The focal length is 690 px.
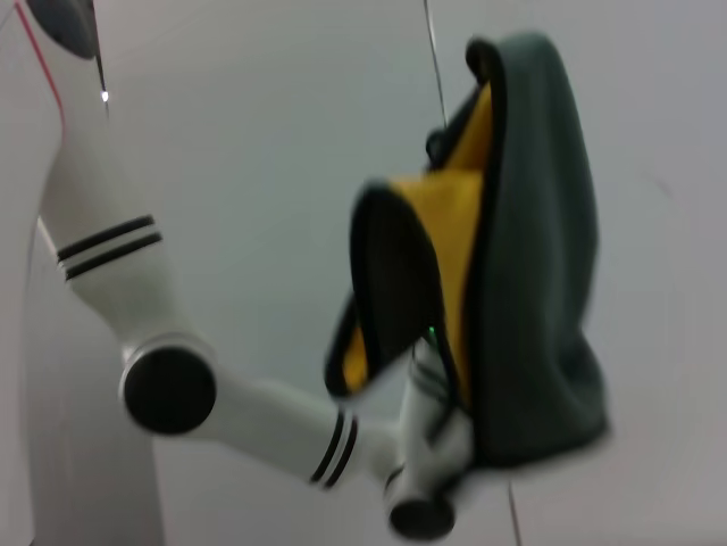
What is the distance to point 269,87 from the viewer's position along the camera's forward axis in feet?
2.611

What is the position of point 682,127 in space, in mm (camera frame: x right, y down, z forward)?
(354, -167, 792)

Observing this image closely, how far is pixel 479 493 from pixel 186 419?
1.283 ft

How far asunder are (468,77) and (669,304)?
341mm

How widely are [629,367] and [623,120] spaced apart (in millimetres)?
281

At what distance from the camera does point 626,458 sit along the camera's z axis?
0.752 metres

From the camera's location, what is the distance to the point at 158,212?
2.559 ft

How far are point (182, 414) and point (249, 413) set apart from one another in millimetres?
46

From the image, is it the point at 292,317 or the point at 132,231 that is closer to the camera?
the point at 132,231

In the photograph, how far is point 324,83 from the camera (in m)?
0.797

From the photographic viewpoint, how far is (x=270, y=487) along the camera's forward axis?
76.0 cm

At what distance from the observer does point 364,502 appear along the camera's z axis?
757 millimetres

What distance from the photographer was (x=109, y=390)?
2.596ft

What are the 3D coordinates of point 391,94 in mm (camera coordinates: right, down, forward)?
(23, -207, 796)

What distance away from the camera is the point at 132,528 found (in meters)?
0.774
